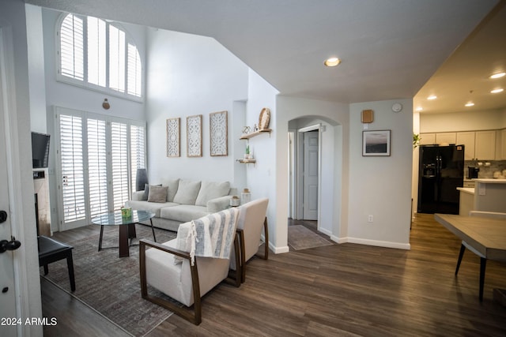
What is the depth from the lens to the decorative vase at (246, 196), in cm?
368.8
